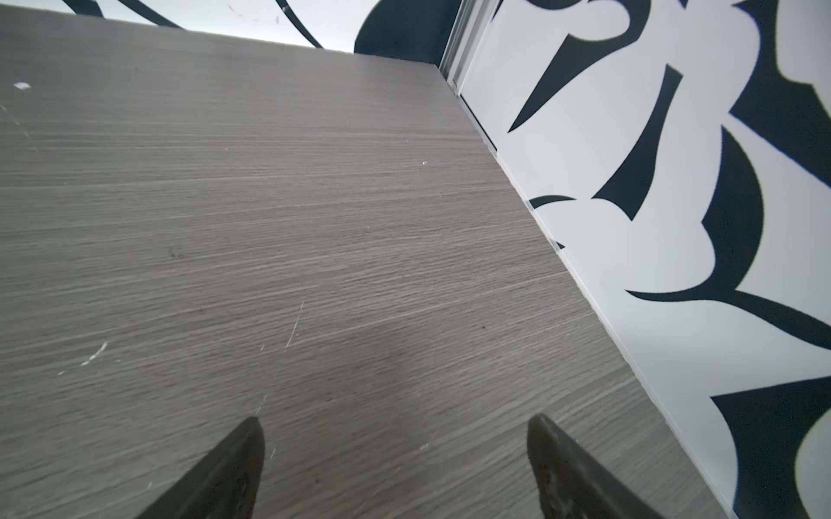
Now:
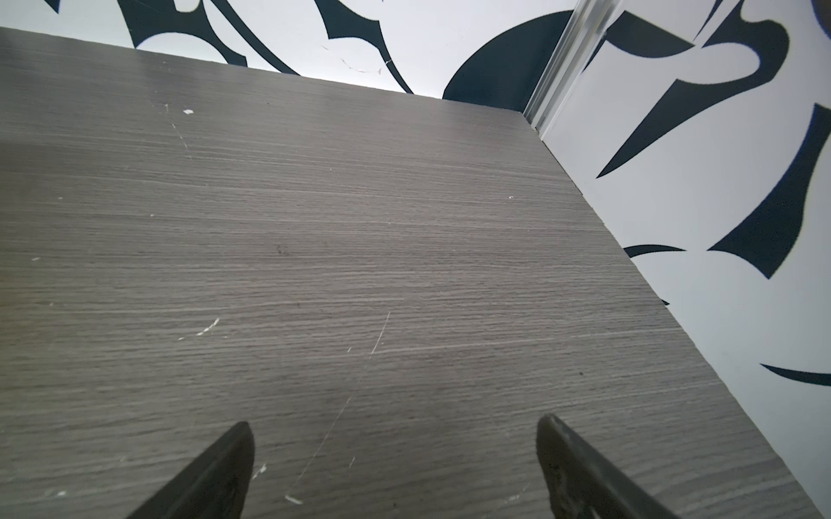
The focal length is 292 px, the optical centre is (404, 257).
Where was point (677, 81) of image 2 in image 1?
[568, 36]
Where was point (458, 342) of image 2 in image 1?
[373, 319]
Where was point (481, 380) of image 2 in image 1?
[395, 351]
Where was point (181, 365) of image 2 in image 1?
[68, 401]
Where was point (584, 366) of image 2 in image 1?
[487, 320]
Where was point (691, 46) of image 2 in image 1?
[578, 0]
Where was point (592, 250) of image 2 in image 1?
[499, 209]
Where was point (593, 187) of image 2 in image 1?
[505, 142]
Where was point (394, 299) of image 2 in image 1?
[307, 288]
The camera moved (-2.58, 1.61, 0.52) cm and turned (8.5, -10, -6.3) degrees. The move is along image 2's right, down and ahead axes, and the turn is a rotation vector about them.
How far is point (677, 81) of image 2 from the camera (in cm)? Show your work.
Same point in image 1: (568, 36)
Lens distortion: small, but non-square pixels can throw off triangulation
Depth ≈ 28.5 cm
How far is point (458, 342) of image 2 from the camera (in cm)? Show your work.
Same point in image 1: (373, 319)
Lens distortion: small
Corrected for the turn = (373, 319) rotated by (-8.5, 10, 6.3) degrees = (415, 364)
Shift in x = 415 - 458 = -43 px
Pixels from centre = 415 - 404 = 11 px
Depth = (focal length × move right - pixels from centre × move ahead) / shift = (292 × (-2.58) - 11 × 0.52) / (-43) = (-753.36 - 5.72) / (-43) = -759.08 / (-43) = 17.7 cm
